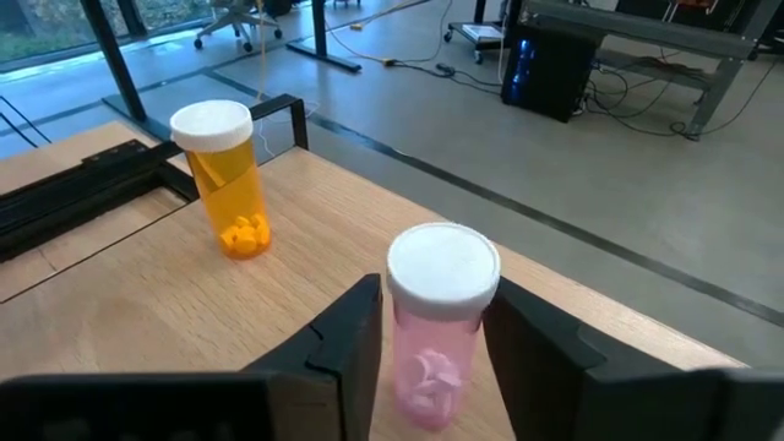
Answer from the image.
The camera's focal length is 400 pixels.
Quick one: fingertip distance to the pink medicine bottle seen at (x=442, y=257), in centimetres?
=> 2.1
